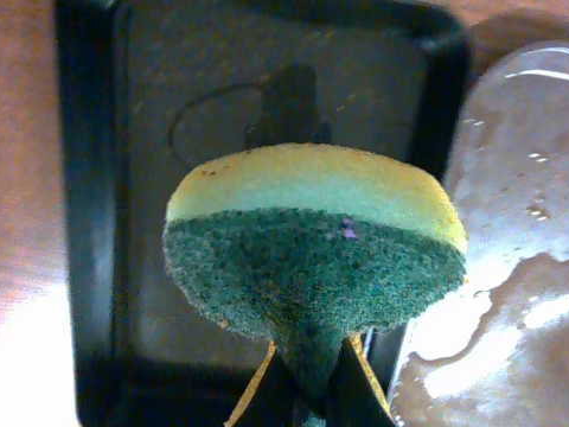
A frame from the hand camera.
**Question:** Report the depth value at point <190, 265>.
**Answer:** 8.1 cm

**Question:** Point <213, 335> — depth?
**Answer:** 26.8 cm

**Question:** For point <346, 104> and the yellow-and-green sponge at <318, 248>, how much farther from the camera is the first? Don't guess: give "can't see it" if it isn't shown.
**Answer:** 14.9 cm

